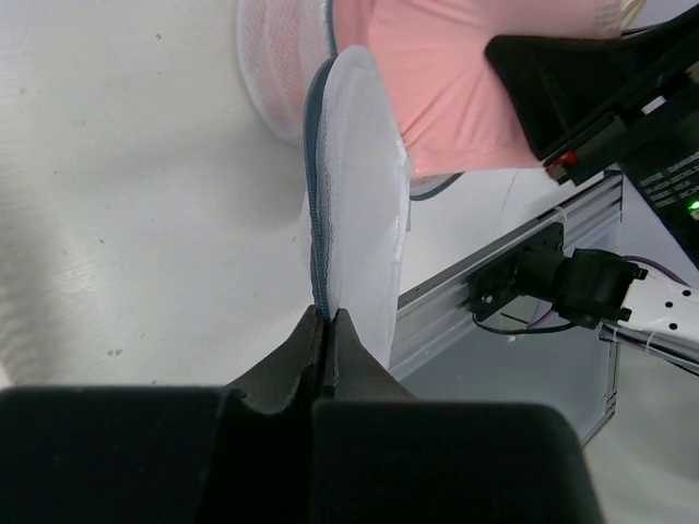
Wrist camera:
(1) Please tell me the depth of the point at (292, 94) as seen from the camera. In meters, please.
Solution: 0.344 m.
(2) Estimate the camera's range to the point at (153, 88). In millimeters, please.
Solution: 287 mm.
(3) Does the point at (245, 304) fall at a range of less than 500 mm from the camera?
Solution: Yes.
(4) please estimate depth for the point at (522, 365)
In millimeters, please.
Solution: 669 mm.
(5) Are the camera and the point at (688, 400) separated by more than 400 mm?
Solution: Yes.
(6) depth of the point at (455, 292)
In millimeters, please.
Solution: 526 mm.
